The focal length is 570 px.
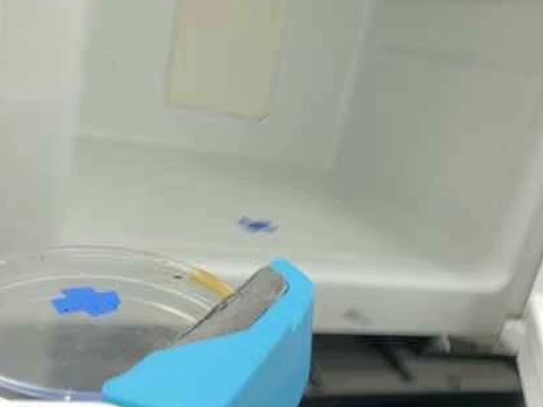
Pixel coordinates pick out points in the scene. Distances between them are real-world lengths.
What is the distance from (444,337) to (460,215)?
0.092 metres

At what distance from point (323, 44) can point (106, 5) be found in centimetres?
20.1

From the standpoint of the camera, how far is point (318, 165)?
598 millimetres

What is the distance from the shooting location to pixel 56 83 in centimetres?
25.0

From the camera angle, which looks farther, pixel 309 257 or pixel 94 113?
pixel 94 113

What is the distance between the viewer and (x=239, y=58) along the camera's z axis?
54.3cm

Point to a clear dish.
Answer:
(46,344)

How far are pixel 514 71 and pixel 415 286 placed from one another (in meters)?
0.159

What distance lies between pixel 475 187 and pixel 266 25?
25.4 centimetres

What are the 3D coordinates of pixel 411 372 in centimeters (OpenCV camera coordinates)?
(8.5, 10.3, 34.6)

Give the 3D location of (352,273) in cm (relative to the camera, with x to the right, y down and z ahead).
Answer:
(4.8, 4.1, 33.5)

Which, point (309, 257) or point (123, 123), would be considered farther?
point (123, 123)

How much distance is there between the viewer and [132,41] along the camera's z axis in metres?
0.513

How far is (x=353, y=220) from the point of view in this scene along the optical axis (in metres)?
0.440

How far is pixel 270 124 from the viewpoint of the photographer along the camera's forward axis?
572mm

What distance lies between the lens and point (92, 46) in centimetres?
50.6

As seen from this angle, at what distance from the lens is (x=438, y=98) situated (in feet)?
1.489
